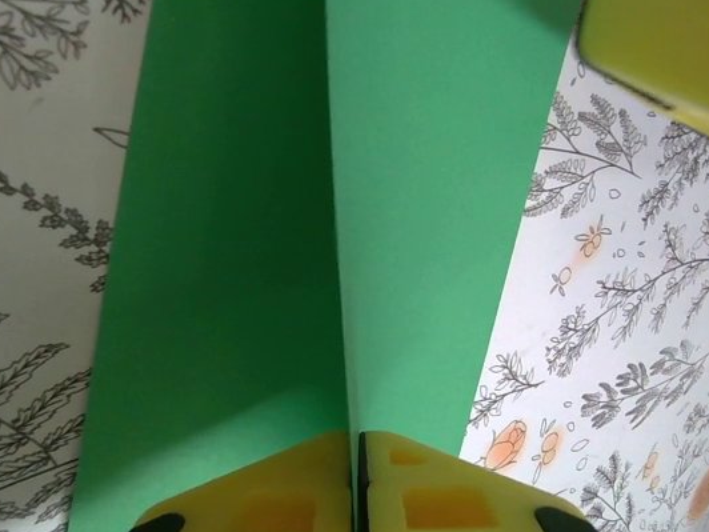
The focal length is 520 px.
Query: What's the distance from my viewpoint to point [533, 75], in meters? Number only.
Result: 0.123
Query: Can you tell me whether point [13, 182] or point [553, 480] is closer to the camera?
Result: point [13, 182]
Query: how far point [21, 190] from point [533, 75]
Use meters. Number only.
Result: 0.109
Query: For my depth test, please say which of point [71, 512] and point [449, 334] is the farther object.
Result: point [449, 334]
Query: is point [21, 190] closer than 0.03 m to the camera
Result: no
Query: how far between point [71, 512] and point [553, 480]
Use meters. Number only.
Result: 0.165
Query: In this image, is point [581, 128] over 0.24 m away from the camera?
Result: no
